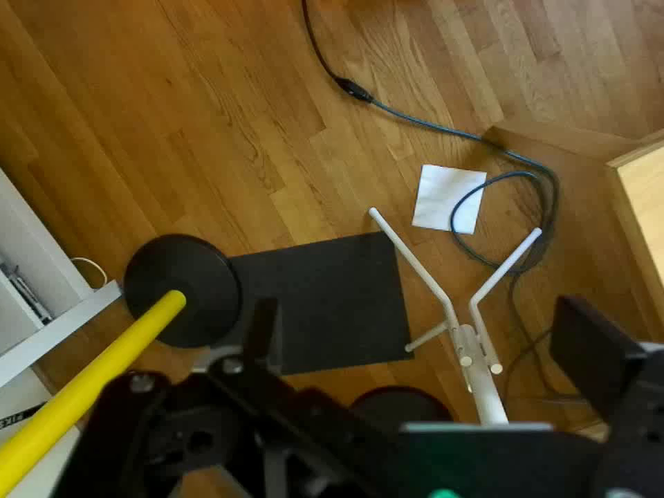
depth to the spot at [478, 393] = 0.84m
the spot at [354, 379] → the spot at [131, 346] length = 0.69m
farther object (the spot at [572, 279] | the spot at [131, 346]) = the spot at [572, 279]
farther from viewpoint the spot at [19, 325] vs the spot at [354, 379] = the spot at [354, 379]
distance camera to the spot at [517, 364] = 1.52m
the spot at [478, 393] → the spot at [517, 364] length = 0.76m
distance camera to the spot at [70, 297] = 1.40m
